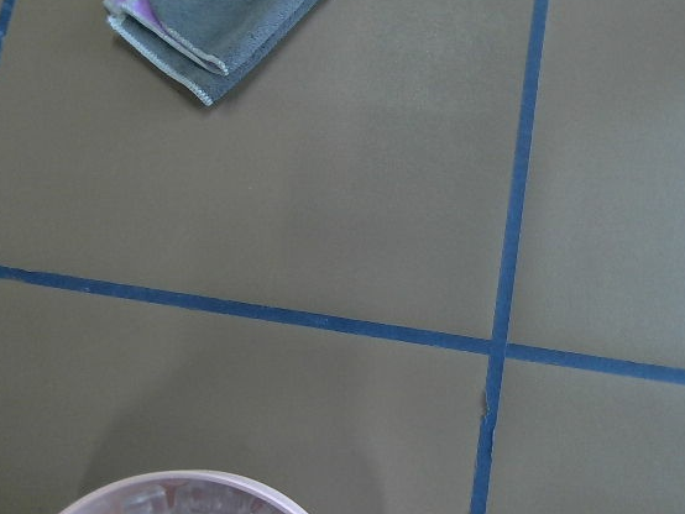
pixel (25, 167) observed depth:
426 millimetres
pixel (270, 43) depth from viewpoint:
415 millimetres
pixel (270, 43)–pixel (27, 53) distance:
190 millimetres
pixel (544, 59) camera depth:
412 millimetres
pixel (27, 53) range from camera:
439 millimetres
